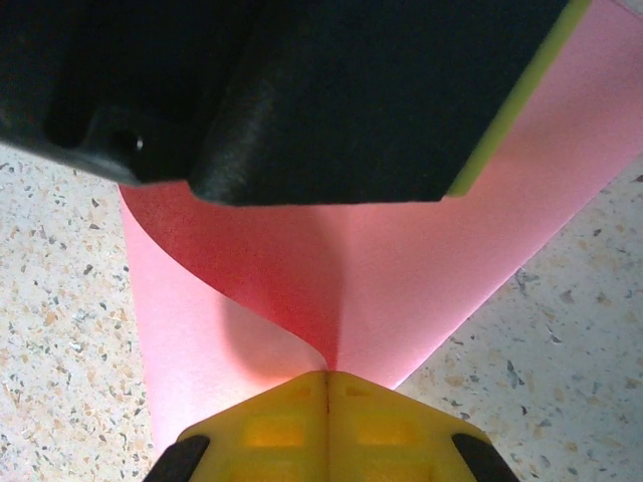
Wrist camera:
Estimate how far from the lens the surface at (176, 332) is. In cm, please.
11.6 cm

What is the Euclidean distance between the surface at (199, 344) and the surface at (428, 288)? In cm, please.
6.7 cm

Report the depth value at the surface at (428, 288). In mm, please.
97 mm

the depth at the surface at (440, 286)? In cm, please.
9.7 cm

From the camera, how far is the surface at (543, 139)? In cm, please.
8.9 cm

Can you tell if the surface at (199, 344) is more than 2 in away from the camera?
yes

